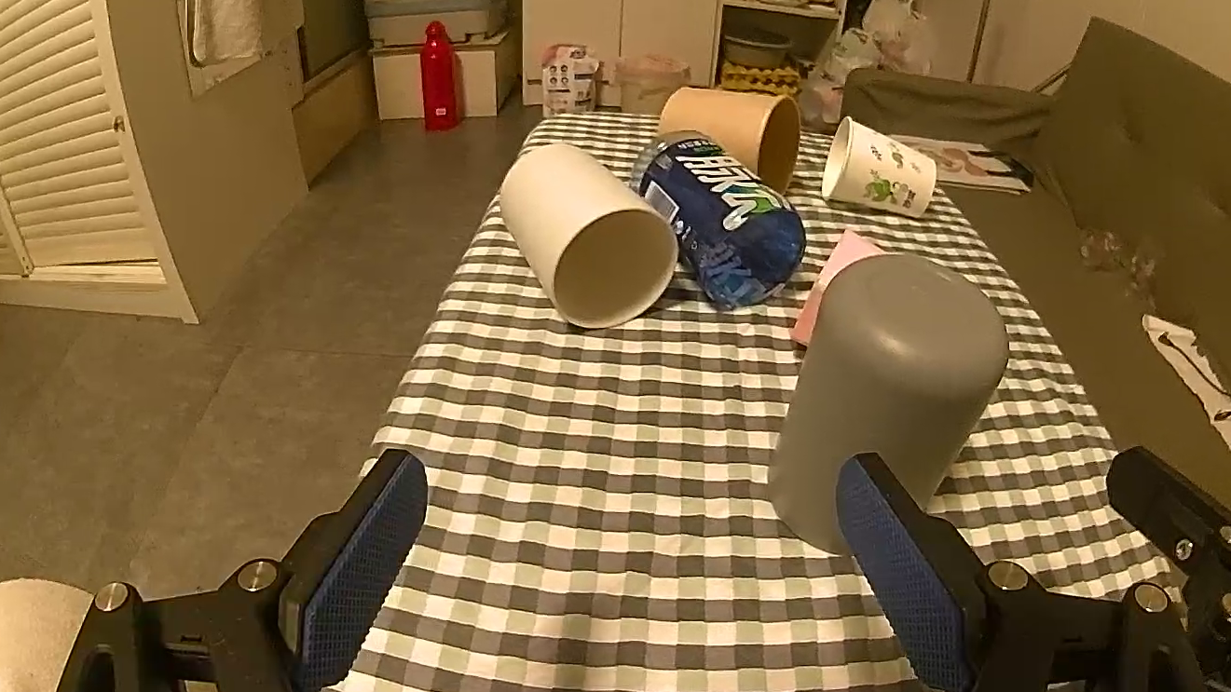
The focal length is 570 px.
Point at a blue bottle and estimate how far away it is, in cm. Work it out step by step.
Location: (742, 238)
Opposite edges: (678, 242), (763, 183)
Size in the image = √((763 - 678)² + (242 - 183)²) = 103 px
Actual size ≈ 5.7 cm
Distance = focal length · actual size / size in the image = 570 · 5.7 / 103 = 31.5 cm
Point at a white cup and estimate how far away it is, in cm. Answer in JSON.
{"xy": [871, 170], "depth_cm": 40.4}
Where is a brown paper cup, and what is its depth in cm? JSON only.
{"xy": [757, 128], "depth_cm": 37.6}
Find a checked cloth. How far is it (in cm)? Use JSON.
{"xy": [607, 655], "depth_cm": 16.7}
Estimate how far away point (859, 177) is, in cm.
40.7
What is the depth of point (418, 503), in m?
0.102
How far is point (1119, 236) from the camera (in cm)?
79.5
